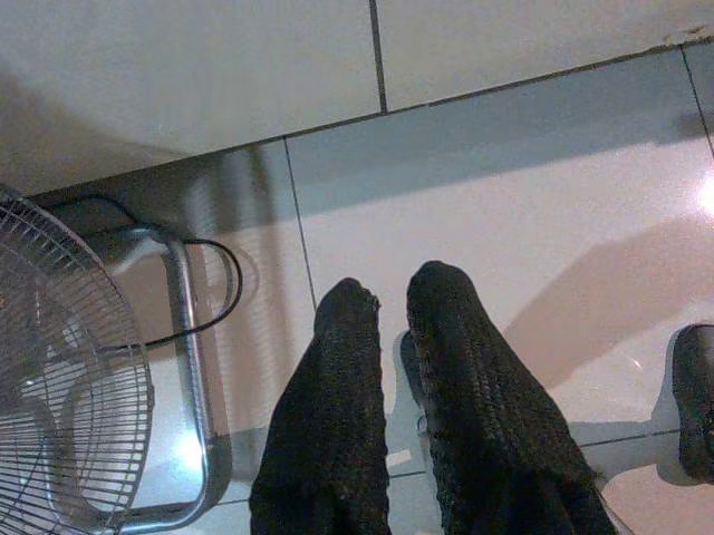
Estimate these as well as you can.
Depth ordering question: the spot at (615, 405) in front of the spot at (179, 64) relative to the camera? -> No
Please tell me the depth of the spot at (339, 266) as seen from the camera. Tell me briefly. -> About 61.9 cm from the camera.
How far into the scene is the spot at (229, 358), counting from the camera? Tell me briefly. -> It's 60.9 cm away.
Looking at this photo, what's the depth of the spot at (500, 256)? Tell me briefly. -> Close to 59.6 cm.
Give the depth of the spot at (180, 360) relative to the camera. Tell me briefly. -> About 59.1 cm.
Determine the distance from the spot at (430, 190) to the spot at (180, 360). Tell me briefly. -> 40.2 cm
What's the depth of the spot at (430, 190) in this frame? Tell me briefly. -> Its depth is about 61.1 cm.
